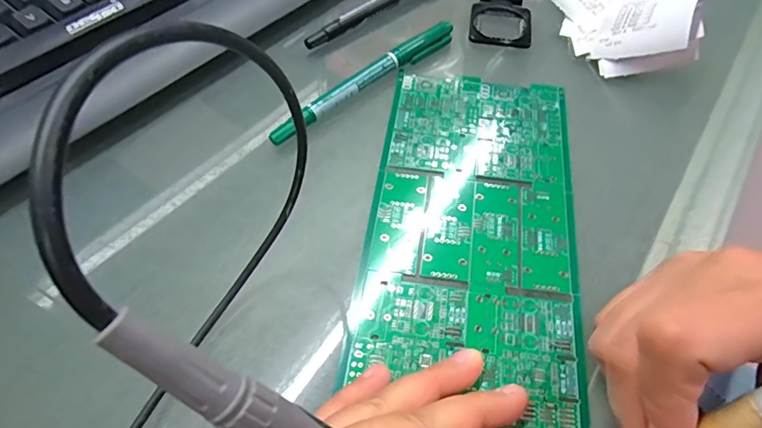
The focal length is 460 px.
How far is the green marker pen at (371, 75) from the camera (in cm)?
27.0
